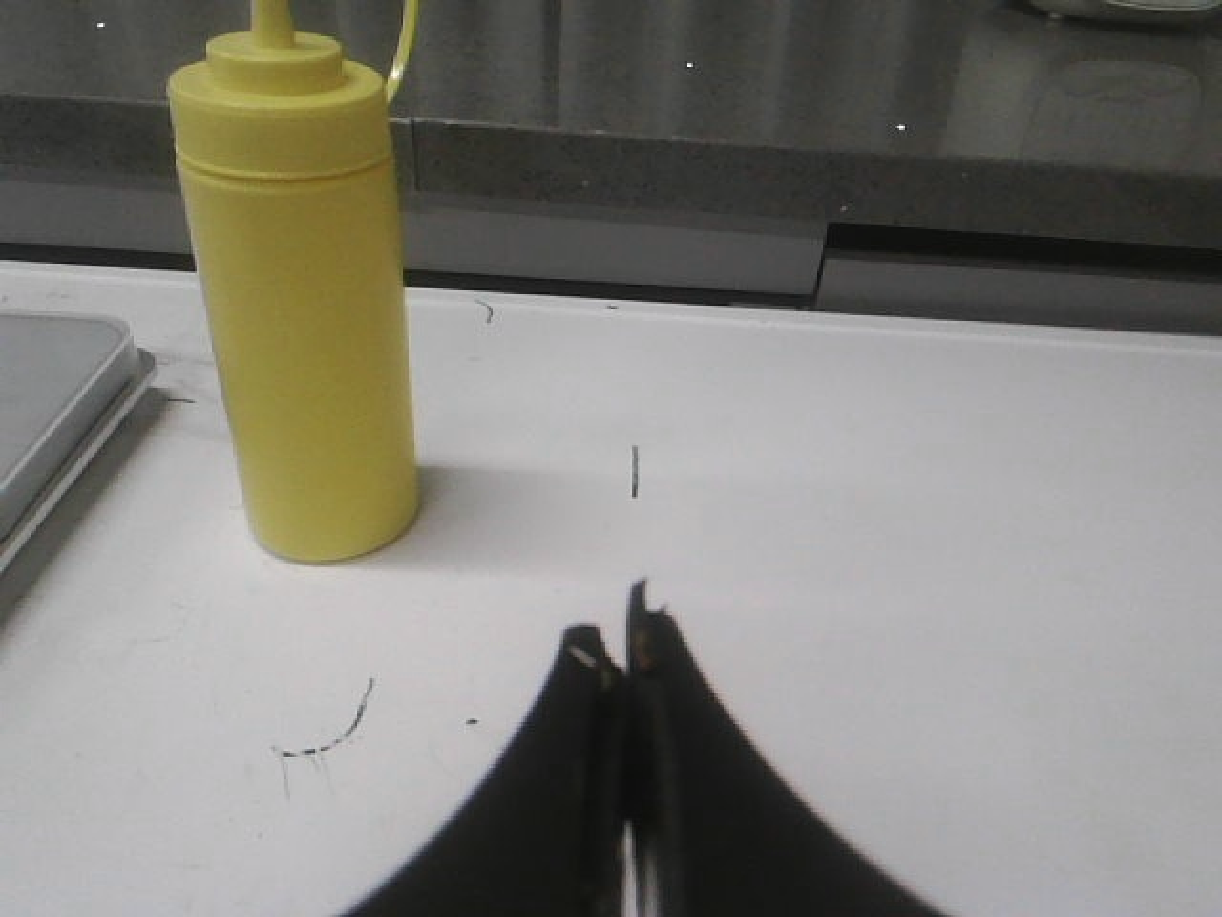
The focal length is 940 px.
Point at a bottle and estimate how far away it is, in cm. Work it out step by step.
Pixel: (302, 308)
Endpoints: (202, 282), (402, 281)
Size in the image = √((402 - 202)² + (282 - 281)²) = 200 px
True size ≈ 5.9 cm
Distance from the camera = focal length · true size / size in the image = 940 · 5.9 / 200 = 27.7 cm
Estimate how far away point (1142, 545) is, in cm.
37.9
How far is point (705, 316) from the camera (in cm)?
52.8
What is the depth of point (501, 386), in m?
0.45
